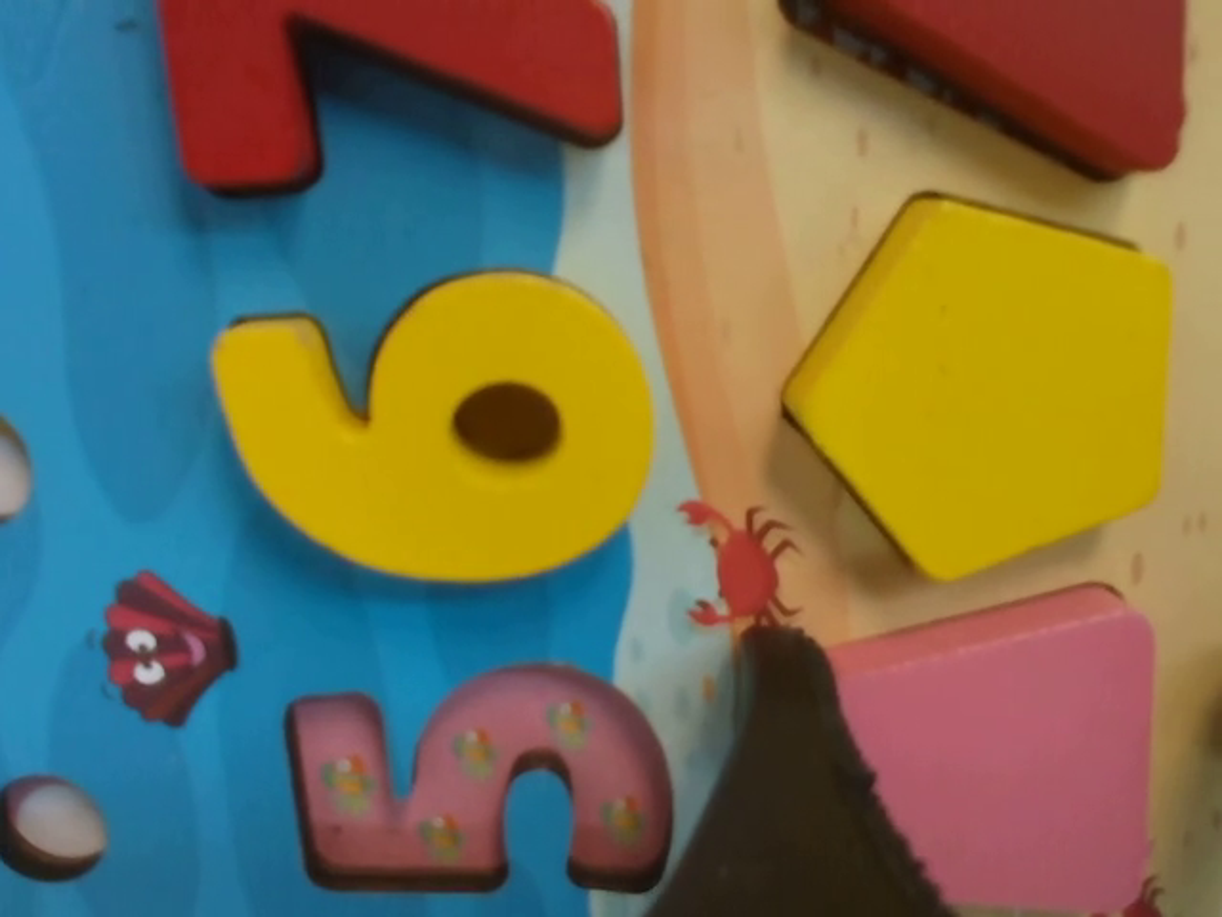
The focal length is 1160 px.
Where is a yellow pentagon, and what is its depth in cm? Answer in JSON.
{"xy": [993, 383], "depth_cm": 10.7}
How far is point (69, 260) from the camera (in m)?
0.109
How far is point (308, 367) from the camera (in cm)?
10.4
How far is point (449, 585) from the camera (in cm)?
11.7
